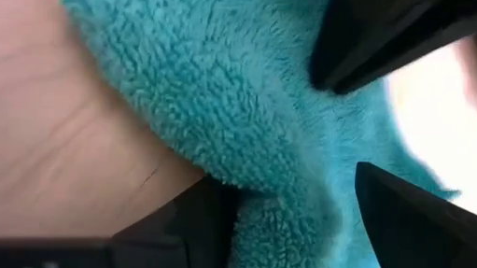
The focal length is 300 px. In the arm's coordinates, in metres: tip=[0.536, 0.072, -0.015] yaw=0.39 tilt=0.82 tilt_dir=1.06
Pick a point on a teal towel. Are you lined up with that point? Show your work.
Teal towel: pixel (200, 28)
Where the gripper would land if lowered vertically: (292, 178)
Gap right in the picture ≈ -0.038 m
Gap up in the picture ≈ 0.045 m
Picture right, in the arm's axes = (cos(yaw), sin(yaw)) = (cos(0.39), sin(0.39)) = (0.925, 0.380)
Picture up, in the arm's axes = (-sin(yaw), cos(yaw)) = (-0.380, 0.925)
Move = gap right * picture right + gap up * picture up = -0.038 * (0.925, 0.380) + 0.045 * (-0.380, 0.925) = (-0.052, 0.027) m
New position = tip + move = (0.536, 0.072) + (-0.052, 0.027) = (0.484, 0.099) m
Distance to move = sqrt((-0.052)^2 + 0.027^2) = 0.059 m
Lined up (within 0.02 m)? 0.059 >= 0.02, so no
